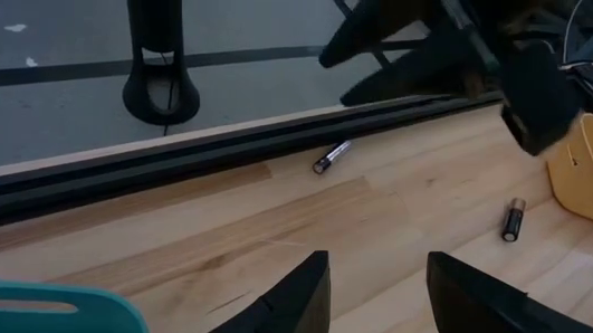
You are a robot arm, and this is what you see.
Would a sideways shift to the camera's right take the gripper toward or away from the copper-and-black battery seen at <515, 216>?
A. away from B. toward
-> B.
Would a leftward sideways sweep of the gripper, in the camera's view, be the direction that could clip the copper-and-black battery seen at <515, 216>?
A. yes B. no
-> B.
